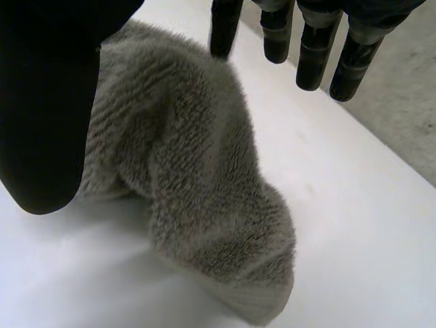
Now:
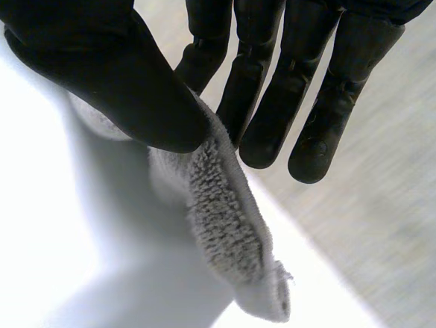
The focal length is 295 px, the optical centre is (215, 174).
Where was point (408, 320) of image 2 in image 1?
out of view
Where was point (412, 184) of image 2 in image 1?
out of view
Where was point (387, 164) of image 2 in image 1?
out of view
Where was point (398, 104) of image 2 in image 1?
out of view
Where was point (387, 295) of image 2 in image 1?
out of view
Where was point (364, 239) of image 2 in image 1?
out of view
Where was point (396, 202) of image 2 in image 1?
out of view
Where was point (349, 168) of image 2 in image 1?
out of view
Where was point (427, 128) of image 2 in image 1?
out of view
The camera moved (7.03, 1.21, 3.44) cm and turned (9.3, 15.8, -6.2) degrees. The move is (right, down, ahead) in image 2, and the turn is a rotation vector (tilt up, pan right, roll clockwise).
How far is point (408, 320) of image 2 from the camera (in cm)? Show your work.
Match in image 1: out of view, so can't triangulate
Depth by eye ≈ 51.4 cm
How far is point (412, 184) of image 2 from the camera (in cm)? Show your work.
Match in image 1: out of view, so can't triangulate
Depth by eye ≈ 50.5 cm
